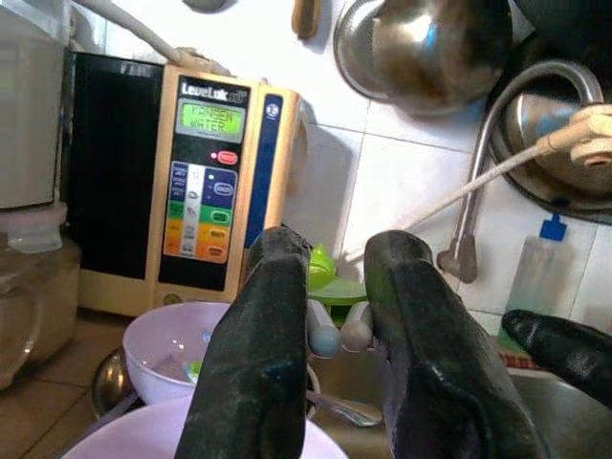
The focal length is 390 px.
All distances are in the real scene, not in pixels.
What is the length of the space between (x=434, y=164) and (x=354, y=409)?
1.291 feet

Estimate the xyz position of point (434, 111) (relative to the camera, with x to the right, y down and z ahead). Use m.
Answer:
(0.164, -0.150, 0.495)

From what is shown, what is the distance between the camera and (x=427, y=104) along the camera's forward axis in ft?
1.593

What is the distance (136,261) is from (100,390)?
0.487 ft

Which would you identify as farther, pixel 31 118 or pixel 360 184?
pixel 360 184

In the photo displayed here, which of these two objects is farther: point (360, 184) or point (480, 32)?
point (360, 184)

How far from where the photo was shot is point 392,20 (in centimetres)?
44.9

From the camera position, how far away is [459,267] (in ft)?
1.731

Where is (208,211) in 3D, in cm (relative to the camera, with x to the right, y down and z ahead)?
(-10.3, -1.7, 40.4)

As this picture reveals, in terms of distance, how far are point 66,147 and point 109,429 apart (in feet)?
1.013

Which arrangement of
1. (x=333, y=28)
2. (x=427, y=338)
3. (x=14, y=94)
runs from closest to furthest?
1. (x=427, y=338)
2. (x=14, y=94)
3. (x=333, y=28)

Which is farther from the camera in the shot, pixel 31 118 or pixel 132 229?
pixel 132 229

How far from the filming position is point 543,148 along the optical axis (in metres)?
0.416

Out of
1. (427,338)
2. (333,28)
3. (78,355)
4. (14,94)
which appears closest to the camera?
(427,338)

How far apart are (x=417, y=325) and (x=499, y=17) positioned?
1.653 feet

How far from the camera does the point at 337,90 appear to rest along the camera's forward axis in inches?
21.65

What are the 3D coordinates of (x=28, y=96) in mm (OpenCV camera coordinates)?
(-212, -100, 291)

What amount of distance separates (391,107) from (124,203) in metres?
0.380

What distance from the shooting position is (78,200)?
402mm

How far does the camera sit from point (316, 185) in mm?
568

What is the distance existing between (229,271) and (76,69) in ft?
0.833

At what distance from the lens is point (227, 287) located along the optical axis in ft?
1.372

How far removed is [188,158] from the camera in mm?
395
